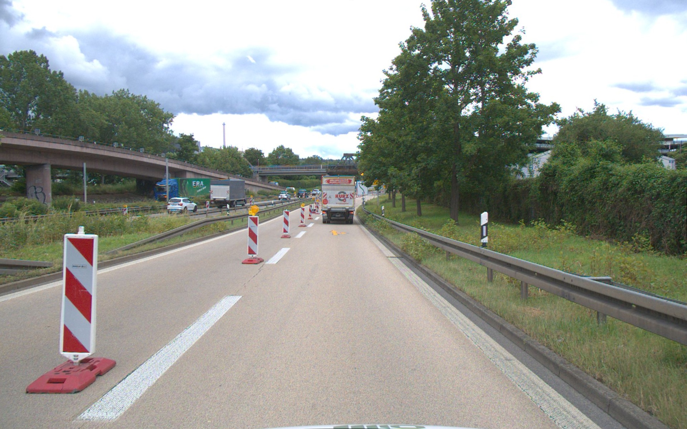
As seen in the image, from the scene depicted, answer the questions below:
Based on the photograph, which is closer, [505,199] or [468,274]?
[468,274]

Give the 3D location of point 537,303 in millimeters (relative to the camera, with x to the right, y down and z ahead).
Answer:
(2660, 1250, 8165)

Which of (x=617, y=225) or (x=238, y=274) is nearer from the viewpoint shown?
(x=238, y=274)

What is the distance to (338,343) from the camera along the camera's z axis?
682 cm

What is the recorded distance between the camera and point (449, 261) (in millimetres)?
14192

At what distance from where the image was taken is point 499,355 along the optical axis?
6206mm

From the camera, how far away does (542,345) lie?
615 cm

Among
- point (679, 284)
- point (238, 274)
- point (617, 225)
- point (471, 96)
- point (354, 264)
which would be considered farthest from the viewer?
point (471, 96)

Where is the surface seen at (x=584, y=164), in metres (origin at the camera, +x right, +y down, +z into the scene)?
(8.71, -1.64, 21.41)

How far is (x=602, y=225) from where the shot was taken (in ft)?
67.5

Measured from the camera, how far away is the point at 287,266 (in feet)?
50.9

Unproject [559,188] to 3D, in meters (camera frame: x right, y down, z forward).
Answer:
(9.04, -0.90, 24.79)

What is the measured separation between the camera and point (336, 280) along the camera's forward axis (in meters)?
12.6

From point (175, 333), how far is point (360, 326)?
7.79ft

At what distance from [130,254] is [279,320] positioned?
33.2 feet

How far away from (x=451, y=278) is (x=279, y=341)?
554 centimetres

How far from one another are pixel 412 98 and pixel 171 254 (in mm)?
17859

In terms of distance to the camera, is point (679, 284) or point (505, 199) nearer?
point (679, 284)

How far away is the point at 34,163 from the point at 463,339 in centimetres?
7323

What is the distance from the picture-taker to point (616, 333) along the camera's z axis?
20.4 ft

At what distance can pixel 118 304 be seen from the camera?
30.3 ft

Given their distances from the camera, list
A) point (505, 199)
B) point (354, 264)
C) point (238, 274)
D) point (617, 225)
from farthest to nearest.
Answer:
1. point (505, 199)
2. point (617, 225)
3. point (354, 264)
4. point (238, 274)

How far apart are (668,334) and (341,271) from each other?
10004 mm
